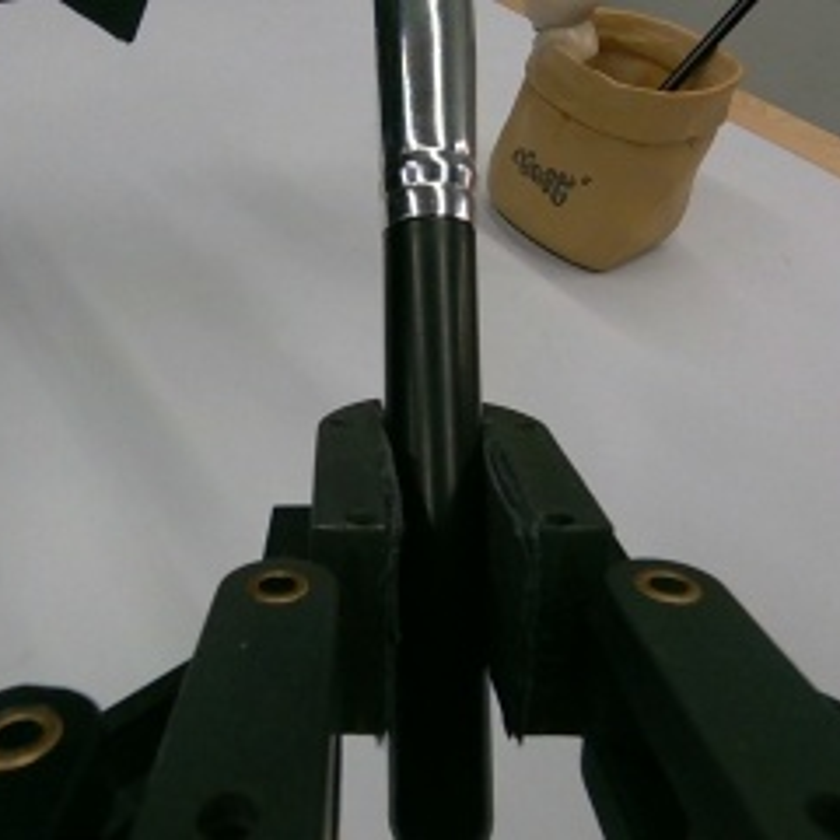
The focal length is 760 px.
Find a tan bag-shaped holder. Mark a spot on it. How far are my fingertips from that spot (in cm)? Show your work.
Where the fingertips would meet: pixel (419, 463), depth ≈ 11.2 cm
Tan bag-shaped holder: pixel (603, 141), depth ≈ 28.0 cm
Ahead = object depth − fingertip depth = 28.0 − 11.2 = 16.8 cm
Right of the fingertips ≈ 8.1 cm
Down from the fingertips ≈ -10.9 cm
Distance = √(ahead² + right² + down²) = √(16.8² + 8.1² + (-10.9)²) = 21.6 cm
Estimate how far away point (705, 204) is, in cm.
36.3
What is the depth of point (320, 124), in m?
0.388
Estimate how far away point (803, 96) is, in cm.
129.1
